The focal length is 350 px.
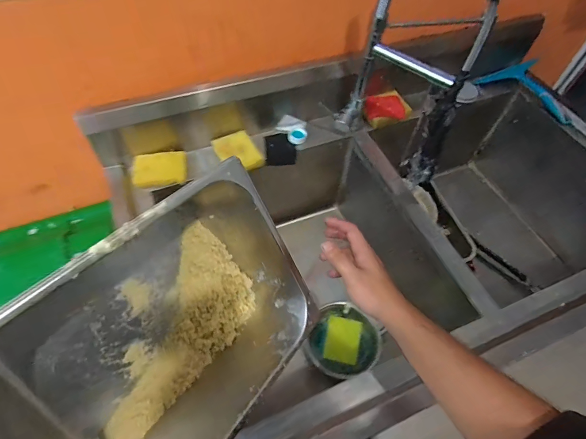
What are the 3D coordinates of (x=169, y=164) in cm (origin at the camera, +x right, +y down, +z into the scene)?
(-27.3, -12.0, 76.8)

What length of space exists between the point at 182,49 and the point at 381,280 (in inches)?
28.72

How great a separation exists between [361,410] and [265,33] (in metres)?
0.820

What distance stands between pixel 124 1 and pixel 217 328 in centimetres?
72.1

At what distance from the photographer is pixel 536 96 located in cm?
97.0

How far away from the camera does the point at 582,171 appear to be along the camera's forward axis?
97.1 centimetres

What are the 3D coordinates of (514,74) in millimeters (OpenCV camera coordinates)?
(641, -421, 1010)

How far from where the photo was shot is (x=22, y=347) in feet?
1.219

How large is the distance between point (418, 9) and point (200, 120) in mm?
618

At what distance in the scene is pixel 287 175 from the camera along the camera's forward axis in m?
1.049

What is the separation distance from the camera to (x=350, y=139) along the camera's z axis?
0.891m

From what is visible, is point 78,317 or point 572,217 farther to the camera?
point 572,217

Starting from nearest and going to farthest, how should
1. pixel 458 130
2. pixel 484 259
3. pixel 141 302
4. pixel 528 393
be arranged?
pixel 528 393
pixel 141 302
pixel 484 259
pixel 458 130

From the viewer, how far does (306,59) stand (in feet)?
2.798

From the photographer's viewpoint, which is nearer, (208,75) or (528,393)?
(528,393)

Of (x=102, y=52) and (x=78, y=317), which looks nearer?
(x=78, y=317)

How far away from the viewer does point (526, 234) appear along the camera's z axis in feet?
3.657

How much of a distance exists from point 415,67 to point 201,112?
526 millimetres

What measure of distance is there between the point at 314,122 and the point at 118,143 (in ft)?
1.603

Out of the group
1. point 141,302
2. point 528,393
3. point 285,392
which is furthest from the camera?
point 285,392

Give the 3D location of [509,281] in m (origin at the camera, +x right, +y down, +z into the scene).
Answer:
(0.651, 0.188, 1.046)

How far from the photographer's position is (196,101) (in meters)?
0.897

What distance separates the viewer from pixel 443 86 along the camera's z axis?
26.34 inches
